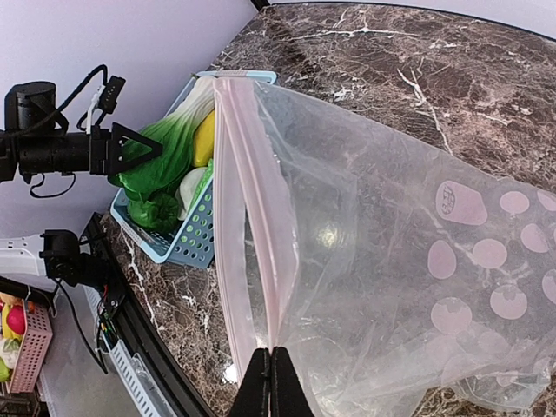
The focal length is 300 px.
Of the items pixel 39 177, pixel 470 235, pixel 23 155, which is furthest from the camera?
pixel 39 177

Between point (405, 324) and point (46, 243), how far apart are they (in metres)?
0.547

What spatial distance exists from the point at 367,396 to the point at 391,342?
6.0 centimetres

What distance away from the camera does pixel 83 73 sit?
1.684ft

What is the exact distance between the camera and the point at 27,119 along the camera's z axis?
0.271 m

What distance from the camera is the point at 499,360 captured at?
0.622 feet

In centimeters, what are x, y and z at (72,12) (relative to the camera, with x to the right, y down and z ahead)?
(-41.2, -41.0, 43.1)

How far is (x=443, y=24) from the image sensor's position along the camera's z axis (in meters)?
0.364

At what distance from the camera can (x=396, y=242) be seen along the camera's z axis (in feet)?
0.962

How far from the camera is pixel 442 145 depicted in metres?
0.305

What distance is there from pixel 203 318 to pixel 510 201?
1.308 ft

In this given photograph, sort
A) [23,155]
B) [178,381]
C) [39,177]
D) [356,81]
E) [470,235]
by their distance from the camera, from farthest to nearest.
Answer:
1. [39,177]
2. [356,81]
3. [178,381]
4. [23,155]
5. [470,235]

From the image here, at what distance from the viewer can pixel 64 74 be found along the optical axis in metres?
0.485

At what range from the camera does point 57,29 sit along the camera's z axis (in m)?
0.429

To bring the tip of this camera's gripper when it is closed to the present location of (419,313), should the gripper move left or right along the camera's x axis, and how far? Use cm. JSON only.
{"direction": "right", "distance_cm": 14.6}

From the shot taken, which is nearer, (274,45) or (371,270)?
(371,270)

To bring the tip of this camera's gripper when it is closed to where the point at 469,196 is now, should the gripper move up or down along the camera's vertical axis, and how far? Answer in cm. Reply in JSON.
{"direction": "up", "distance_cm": 6.5}

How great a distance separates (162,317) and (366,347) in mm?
303

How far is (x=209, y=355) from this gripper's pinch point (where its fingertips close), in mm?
305

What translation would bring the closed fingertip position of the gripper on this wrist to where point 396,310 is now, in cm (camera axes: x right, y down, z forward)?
(12.7, 5.0, 17.6)

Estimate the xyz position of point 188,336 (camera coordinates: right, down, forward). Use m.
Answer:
(-0.115, 0.178, 0.381)

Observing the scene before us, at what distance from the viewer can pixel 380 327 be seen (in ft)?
0.888

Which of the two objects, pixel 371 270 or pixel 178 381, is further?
pixel 178 381

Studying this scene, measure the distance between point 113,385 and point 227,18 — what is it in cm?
87.6

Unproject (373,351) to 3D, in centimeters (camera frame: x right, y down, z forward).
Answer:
(10.3, 14.3, 26.4)

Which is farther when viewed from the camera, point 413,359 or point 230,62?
point 230,62

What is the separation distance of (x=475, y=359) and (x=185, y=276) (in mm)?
388
